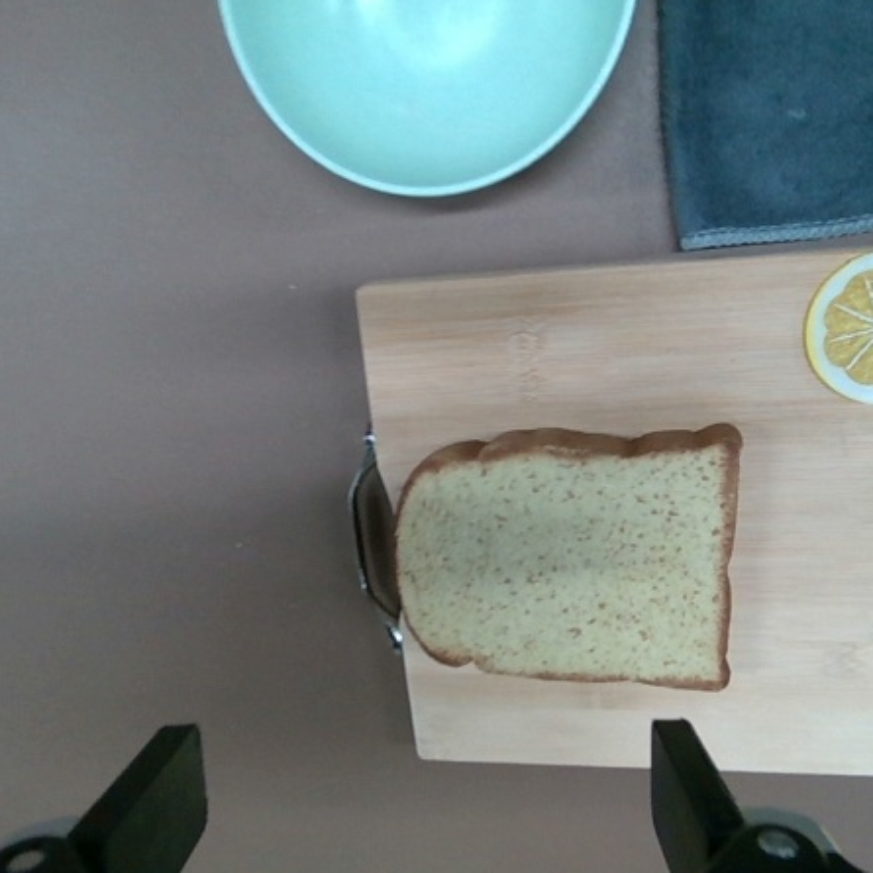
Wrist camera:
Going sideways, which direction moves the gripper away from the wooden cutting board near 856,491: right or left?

left

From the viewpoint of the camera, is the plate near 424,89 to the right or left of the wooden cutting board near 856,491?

left

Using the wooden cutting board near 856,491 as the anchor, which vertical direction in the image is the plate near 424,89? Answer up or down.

up

